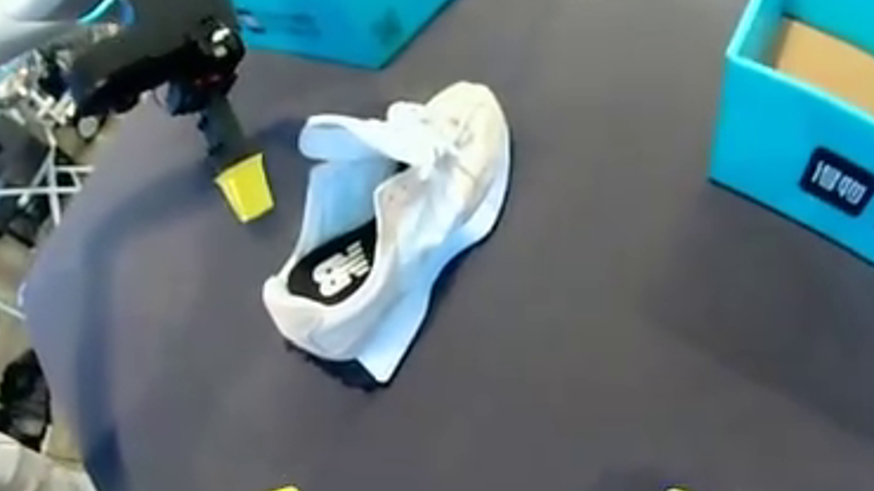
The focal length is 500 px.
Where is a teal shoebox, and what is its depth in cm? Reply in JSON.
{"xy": [825, 156], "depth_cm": 27.9}
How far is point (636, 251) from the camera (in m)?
0.39
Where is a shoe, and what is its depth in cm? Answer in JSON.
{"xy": [412, 185], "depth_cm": 34.8}
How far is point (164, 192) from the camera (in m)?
0.60
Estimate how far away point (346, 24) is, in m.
0.49
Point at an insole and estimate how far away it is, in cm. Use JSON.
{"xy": [334, 270], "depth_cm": 36.7}
